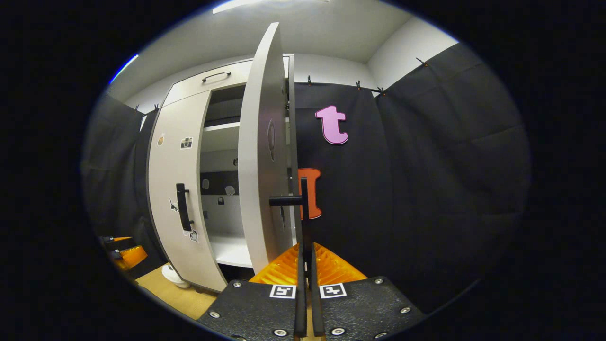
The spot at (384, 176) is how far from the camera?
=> Around 86.3 cm
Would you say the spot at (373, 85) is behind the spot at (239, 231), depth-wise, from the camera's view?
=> Yes
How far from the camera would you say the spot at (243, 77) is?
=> Around 38.3 cm
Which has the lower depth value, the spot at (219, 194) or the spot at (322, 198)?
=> The spot at (219, 194)
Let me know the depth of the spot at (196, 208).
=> Around 33.6 cm
